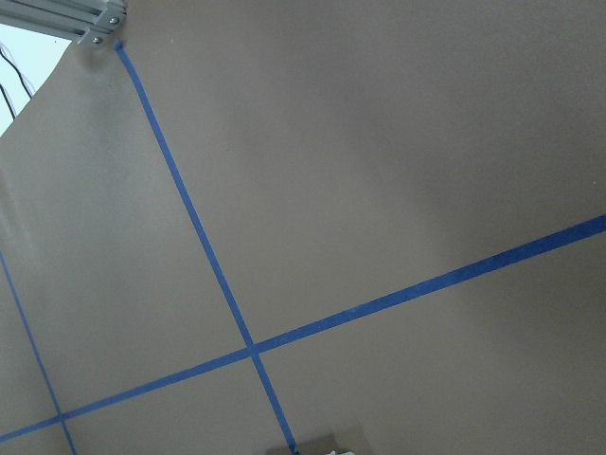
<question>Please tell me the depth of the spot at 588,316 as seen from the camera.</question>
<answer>About 29.0 cm.</answer>
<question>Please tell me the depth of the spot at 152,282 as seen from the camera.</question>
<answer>About 49.9 cm.</answer>
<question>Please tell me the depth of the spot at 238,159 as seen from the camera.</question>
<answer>About 41.7 cm.</answer>
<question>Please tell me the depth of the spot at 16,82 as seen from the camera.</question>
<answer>About 77.3 cm.</answer>
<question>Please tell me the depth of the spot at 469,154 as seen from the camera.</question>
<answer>About 31.5 cm.</answer>
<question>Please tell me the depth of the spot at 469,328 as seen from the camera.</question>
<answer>About 33.0 cm.</answer>
